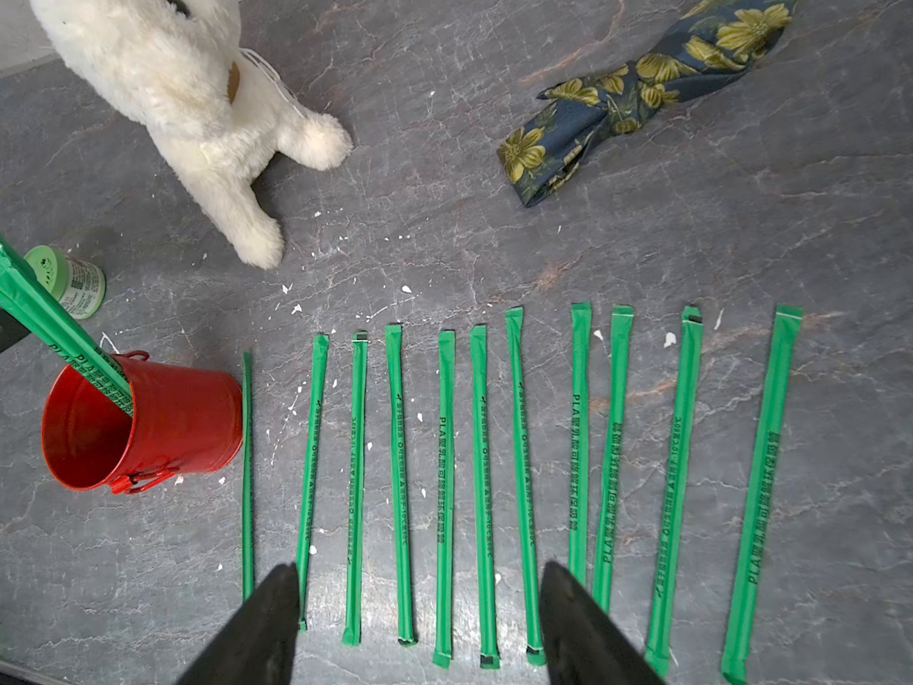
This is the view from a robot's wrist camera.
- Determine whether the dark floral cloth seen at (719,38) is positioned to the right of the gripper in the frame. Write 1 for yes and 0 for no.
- 1
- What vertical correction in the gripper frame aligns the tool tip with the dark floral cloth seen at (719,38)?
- Up: 0.140 m.
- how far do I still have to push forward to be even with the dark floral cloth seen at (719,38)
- About 0.270 m.
